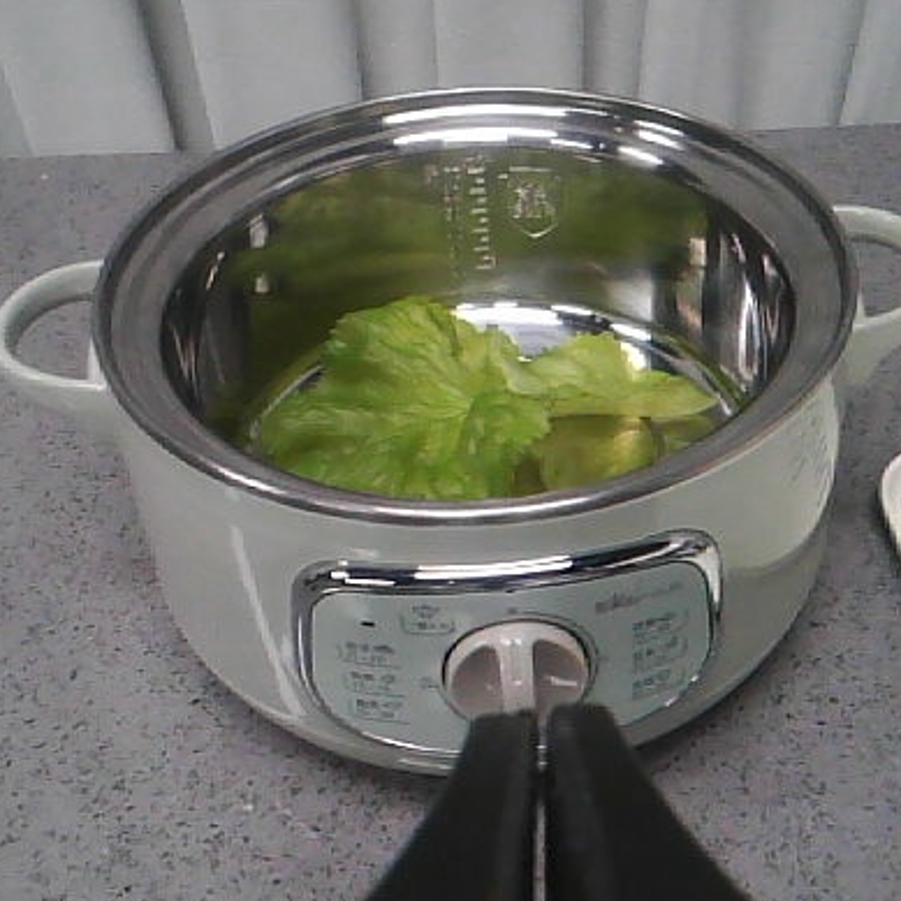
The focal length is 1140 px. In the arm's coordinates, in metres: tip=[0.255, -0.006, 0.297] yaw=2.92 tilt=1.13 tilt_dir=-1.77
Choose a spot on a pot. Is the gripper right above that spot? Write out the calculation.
Pot: at (376, 621)
Spot straight below the gripper: below the picture
Gap right in the picture: about -0.042 m
Gap up in the picture: about 0.120 m
Picture right, in the arm's axes = (cos(yaw), sin(yaw)) = (cos(2.92), sin(2.92)) = (-0.976, 0.220)
Picture up, in the arm's axes = (-sin(yaw), cos(yaw)) = (-0.220, -0.976)
Move = gap right * picture right + gap up * picture up = -0.042 * (-0.976, 0.220) + 0.120 * (-0.220, -0.976) = (0.015, -0.126) m
Target = tip + move = (0.255, -0.006) + (0.015, -0.126) = (0.270, -0.132) m
Length of the move = sqrt(0.015^2 + (-0.126)^2) = 0.127 m
Lined up (within 0.02 m)? 0.127 >= 0.02, so no
